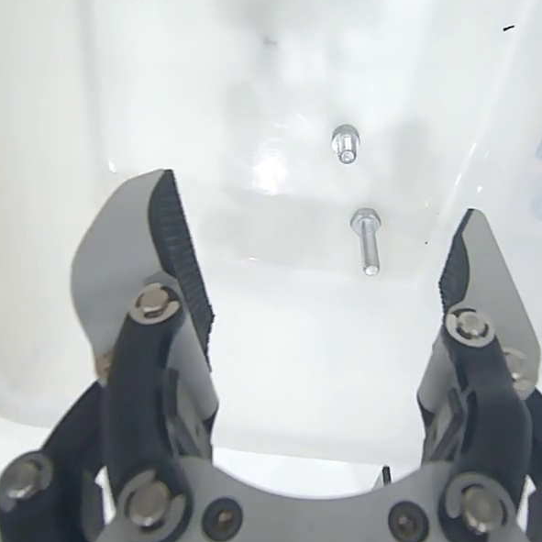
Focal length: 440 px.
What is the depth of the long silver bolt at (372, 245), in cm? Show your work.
Actual size ≈ 3.3 cm
Edge pixels: (362, 208), (379, 270)
Size in the image = √((379 − 362)² + (270 − 208)²) = 64 px
Distance from the camera = focal length × actual size ÷ size in the image = 440 × 3.3 ÷ 64 = 22.7 cm
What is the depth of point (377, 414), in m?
0.32
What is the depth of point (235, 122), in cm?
20.2
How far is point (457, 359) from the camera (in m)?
0.08
